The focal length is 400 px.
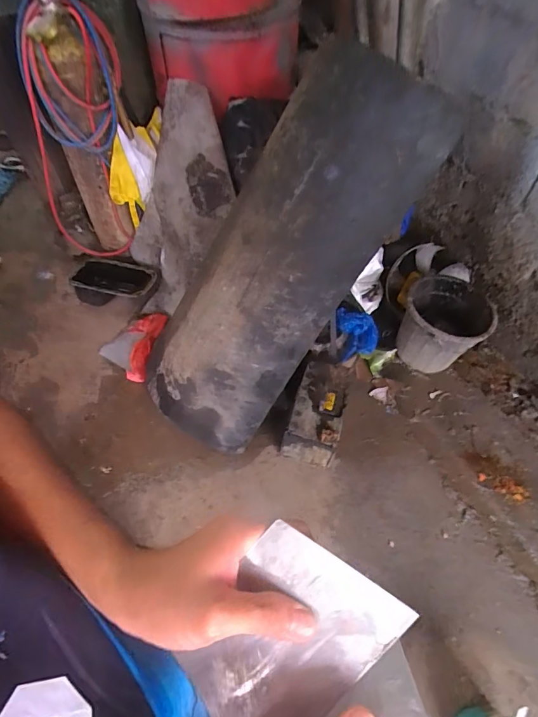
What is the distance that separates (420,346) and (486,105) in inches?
29.39

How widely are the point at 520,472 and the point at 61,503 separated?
56.68 inches

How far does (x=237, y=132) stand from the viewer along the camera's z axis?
4.317 feet

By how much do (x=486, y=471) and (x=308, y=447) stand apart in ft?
1.999

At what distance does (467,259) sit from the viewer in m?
1.533

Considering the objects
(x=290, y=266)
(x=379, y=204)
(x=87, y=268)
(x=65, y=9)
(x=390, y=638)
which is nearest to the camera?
(x=390, y=638)

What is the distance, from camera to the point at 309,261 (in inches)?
37.14

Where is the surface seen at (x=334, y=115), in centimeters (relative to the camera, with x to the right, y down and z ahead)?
(13.1, -49.1, 81.6)

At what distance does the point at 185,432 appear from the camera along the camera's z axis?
1368mm

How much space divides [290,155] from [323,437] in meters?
0.750

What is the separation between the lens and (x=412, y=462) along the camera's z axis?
134.9cm

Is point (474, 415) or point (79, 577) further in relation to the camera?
point (474, 415)

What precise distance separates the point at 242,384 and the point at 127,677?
0.943 metres

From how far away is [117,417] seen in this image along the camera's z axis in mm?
1464

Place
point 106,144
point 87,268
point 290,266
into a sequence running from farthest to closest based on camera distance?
point 87,268, point 106,144, point 290,266

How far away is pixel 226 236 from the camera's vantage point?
1.091m

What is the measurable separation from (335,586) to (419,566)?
3.634ft

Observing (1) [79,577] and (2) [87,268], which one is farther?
(2) [87,268]

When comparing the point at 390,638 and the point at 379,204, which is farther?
the point at 379,204

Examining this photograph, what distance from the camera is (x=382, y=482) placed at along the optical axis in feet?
4.257

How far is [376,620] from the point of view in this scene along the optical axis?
24.4 cm

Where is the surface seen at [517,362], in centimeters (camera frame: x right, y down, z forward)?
(94.4, 1.6, 153.4)

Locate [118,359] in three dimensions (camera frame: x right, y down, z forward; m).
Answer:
(-0.583, 0.004, 1.568)
